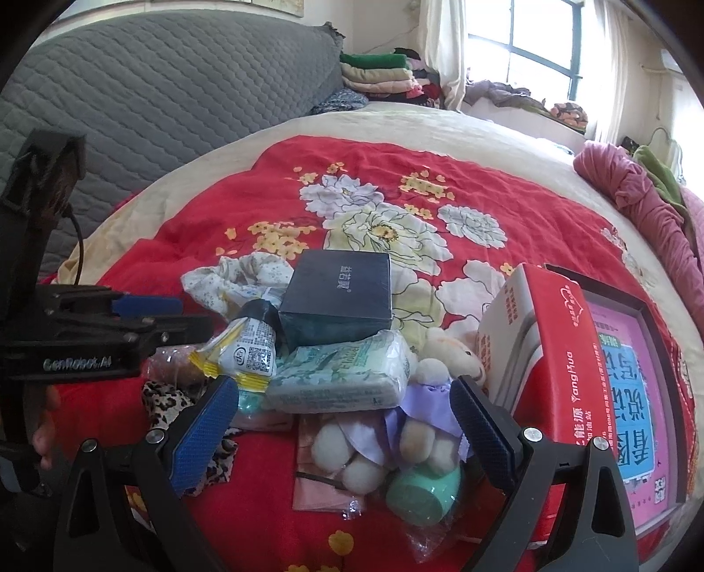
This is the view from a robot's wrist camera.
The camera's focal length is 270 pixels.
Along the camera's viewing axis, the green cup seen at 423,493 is 11.8 centimeters out.
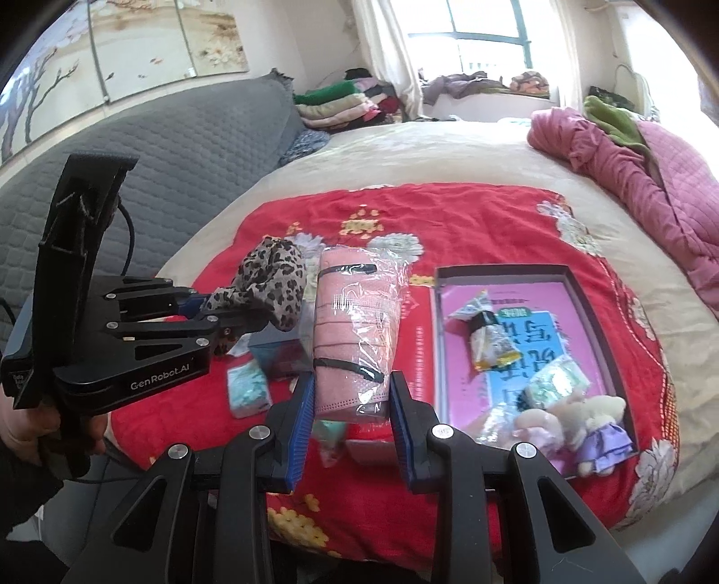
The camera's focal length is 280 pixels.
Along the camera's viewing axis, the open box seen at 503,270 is 37.6 centimeters out.
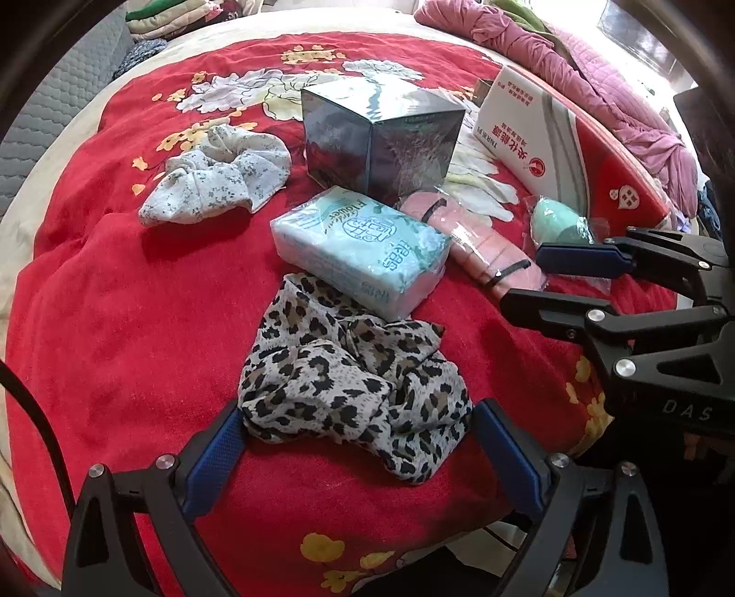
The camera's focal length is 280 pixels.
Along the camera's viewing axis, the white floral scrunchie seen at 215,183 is 12.0 centimeters out.
